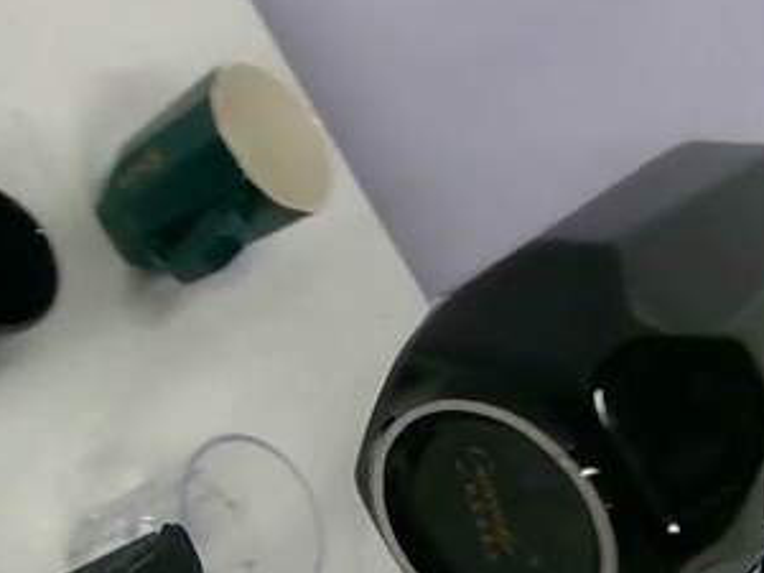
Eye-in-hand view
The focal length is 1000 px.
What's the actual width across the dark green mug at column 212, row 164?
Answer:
About 7.7 cm
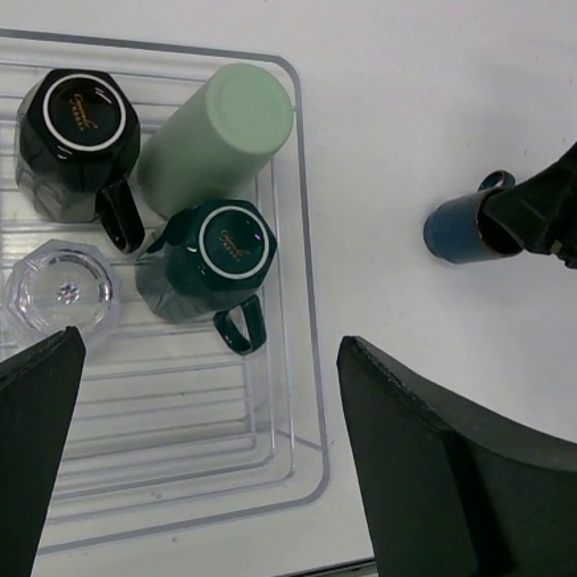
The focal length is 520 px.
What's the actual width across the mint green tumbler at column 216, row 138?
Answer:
About 6.8 cm
